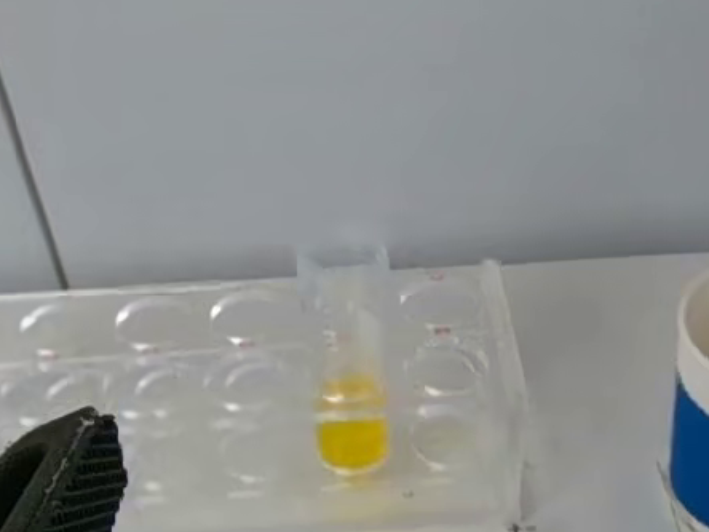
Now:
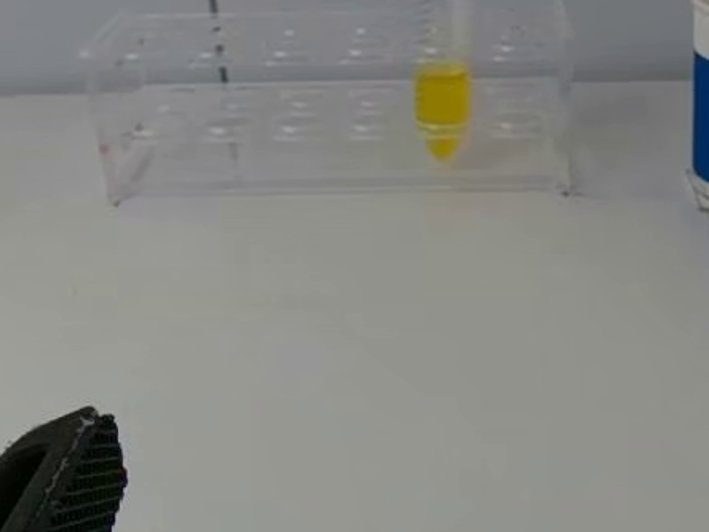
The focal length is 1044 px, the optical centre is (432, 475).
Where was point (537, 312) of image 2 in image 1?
out of view
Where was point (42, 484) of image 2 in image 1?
on the gripper
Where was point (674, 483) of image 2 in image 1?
out of view
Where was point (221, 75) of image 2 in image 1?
[50, 274]
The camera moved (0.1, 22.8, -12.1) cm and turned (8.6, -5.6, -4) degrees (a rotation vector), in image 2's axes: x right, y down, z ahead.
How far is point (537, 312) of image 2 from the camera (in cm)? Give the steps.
Same point in image 1: out of view, so can't triangulate
Depth ≈ 43.1 cm
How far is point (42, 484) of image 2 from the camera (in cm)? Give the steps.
Same point in image 1: it moves with the camera, so can't triangulate
Depth ≈ 10.5 cm
